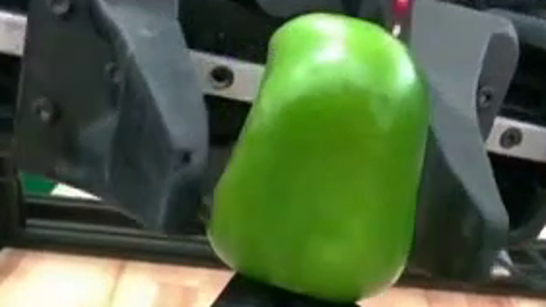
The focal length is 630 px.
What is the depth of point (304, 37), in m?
0.09
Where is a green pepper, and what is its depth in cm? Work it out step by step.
Position in the image: (317, 187)
Edge pixels: (288, 290), (380, 28)
Size in the image = sqrt((380 - 288)^2 + (290 - 28)^2) = 278 px
Physical size: about 4.0 cm
Distance = focal length * physical size / size in the image = 630 * 4.0 / 278 = 9.1 cm
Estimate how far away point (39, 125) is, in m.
0.14
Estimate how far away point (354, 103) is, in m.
0.09
